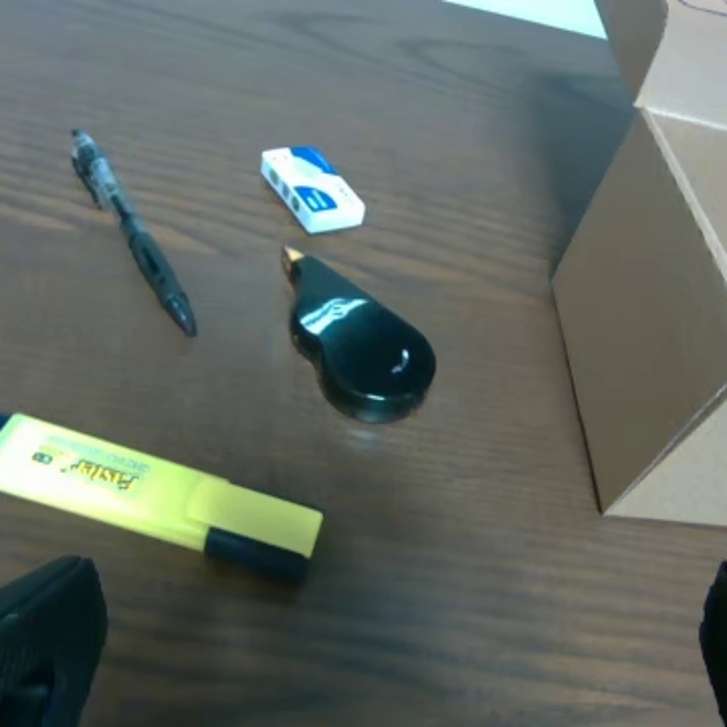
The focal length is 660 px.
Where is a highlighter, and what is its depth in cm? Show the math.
Pixel: (27, 457)
Endpoints: (128, 527), (149, 458)
Span in the image = sqrt((149 - 128)^2 + (527 - 458)^2) = 72 px
Physical span: about 2.3 cm
Distance = focal length * physical span / span in the image = 660 * 2.3 / 72 = 21.1 cm
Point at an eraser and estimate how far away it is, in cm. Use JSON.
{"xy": [324, 202], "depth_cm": 31.5}
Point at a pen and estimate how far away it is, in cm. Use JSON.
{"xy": [91, 164], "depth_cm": 30.7}
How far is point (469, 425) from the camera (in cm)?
27.1
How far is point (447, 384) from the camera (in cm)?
28.2
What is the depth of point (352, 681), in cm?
20.0
